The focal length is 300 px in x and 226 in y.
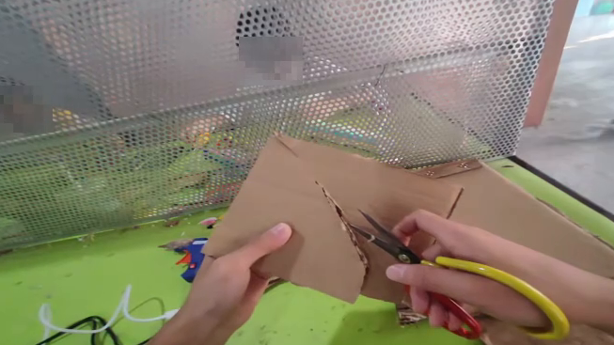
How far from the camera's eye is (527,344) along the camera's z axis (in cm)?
25.3

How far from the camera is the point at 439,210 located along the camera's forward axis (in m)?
0.241

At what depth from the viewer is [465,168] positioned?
55.8 centimetres

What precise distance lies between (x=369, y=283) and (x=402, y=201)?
0.323 ft

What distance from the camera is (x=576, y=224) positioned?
1.188ft

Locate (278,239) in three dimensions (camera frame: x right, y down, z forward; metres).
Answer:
(-0.022, 0.073, 0.240)

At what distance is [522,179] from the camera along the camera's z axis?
49.5 cm

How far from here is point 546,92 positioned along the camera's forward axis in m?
2.061

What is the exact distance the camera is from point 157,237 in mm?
660

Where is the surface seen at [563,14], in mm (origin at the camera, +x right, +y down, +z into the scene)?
(1424, -1158, 1594)

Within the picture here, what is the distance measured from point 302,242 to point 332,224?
0.104ft

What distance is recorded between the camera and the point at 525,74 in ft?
1.537

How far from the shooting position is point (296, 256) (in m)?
0.242

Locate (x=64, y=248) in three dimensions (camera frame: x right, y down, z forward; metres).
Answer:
(-0.518, 0.224, 0.698)
